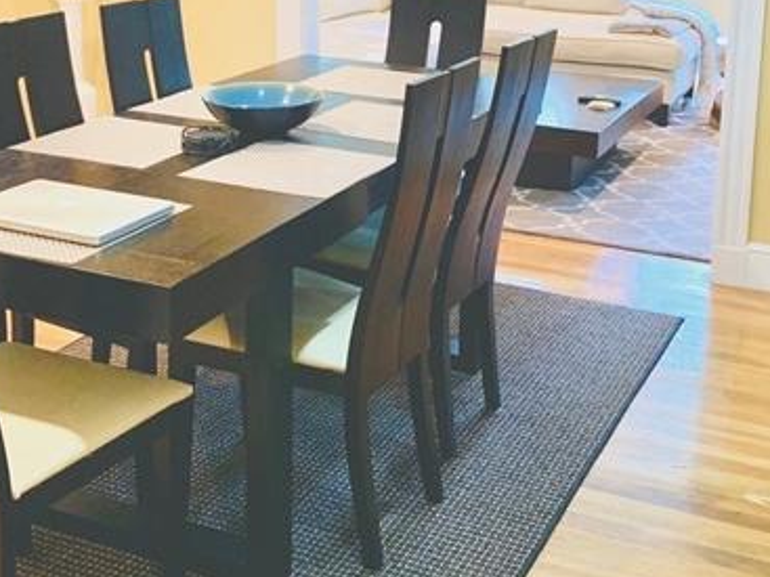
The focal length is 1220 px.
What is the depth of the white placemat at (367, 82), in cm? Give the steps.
Edge pixels: (306, 83), (428, 74)
Physical span ≈ 36.6 cm
Span in the image = √((428 - 306)² + (83 - 74)²) = 122 px
Distance from the camera = focal length × physical span / span in the image = 1220 × 36.6 / 122 = 366.0 cm
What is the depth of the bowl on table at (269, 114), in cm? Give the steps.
Edge pixels: (203, 103), (321, 103)
Physical span ≈ 28.0 cm
Span in the image = 321 - 203 = 118 px
Distance from the camera = focal length × physical span / span in the image = 1220 × 28.0 / 118 = 289.5 cm
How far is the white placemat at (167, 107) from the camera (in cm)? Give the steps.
Edge pixels: (119, 114), (201, 92)
Physical span ≈ 23.1 cm
Span in the image = √((201 - 119)² + (114 - 92)²) = 85 px
Distance from the camera = focal length × physical span / span in the image = 1220 × 23.1 / 85 = 331.6 cm
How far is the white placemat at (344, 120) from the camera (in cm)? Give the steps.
Edge pixels: (307, 122), (401, 130)
Physical span ≈ 24.3 cm
Span in the image = √((401 - 307)² + (130 - 122)²) = 94 px
Distance from the camera = focal length × physical span / span in the image = 1220 × 24.3 / 94 = 315.4 cm
